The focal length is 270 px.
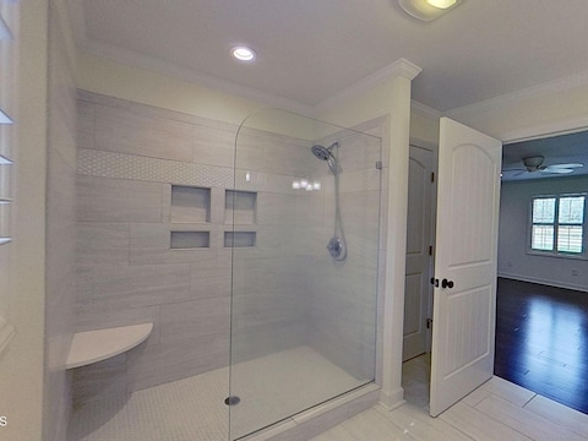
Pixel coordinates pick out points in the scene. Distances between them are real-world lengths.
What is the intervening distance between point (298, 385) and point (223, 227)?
4.52 feet

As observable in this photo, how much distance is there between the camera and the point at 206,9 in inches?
60.1

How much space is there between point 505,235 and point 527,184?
1393mm

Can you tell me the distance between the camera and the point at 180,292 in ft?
7.27

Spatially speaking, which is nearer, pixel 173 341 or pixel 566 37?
pixel 566 37

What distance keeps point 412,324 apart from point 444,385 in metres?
0.83

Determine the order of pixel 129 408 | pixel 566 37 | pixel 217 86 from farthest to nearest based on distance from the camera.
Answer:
1. pixel 217 86
2. pixel 129 408
3. pixel 566 37

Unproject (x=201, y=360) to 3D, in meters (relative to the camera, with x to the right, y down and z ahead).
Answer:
(-0.76, 1.17, 2.30)

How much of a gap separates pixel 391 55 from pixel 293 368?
2466mm

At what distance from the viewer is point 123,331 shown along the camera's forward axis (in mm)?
1966

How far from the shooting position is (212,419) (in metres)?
1.83

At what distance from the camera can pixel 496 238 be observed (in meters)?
2.33

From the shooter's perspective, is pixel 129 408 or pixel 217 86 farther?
pixel 217 86

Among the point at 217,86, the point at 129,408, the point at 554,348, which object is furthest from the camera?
the point at 554,348

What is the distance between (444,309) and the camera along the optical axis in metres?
1.90

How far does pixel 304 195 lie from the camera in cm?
242

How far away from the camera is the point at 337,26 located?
160 cm

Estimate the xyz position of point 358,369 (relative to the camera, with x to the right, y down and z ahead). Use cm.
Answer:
(53, 122, 221)

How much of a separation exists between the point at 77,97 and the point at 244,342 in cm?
206

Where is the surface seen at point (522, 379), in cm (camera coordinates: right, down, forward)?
(202, 140, 232)

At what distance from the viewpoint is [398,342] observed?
2.03m

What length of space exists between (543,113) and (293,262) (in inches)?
93.0
